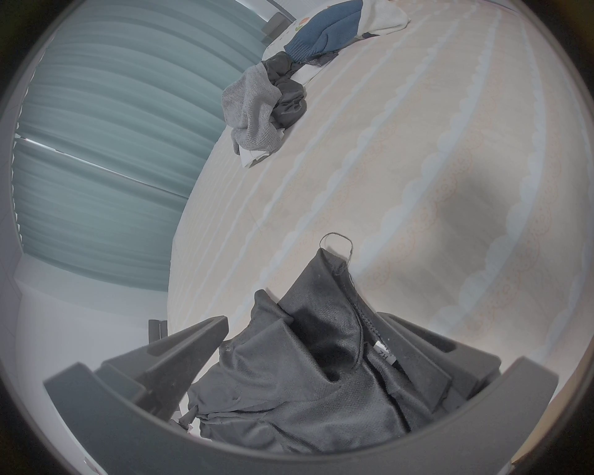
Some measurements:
[request] How far away does pixel x=390, y=318 sit from the point where this was shot? Tell me briefly.
[reply] Judging by eye, pixel x=390, y=318 is 7.6 cm from the camera.
[request] What's the camera depth reading for pixel x=310, y=162? Tell me briefly.
[reply] Measured from the camera, pixel x=310, y=162 is 19.6 cm away.
[request] Which of these is closer to the viewer: pixel x=198, y=207 or pixel x=436, y=301? Use a full sentence.
[reply] Between pixel x=198, y=207 and pixel x=436, y=301, the lens is nearest to pixel x=436, y=301.
[request] Please tell me the depth of pixel x=322, y=123 as seen from the camera. Tell me briefly.
[reply] The camera is separated from pixel x=322, y=123 by 19.9 cm.
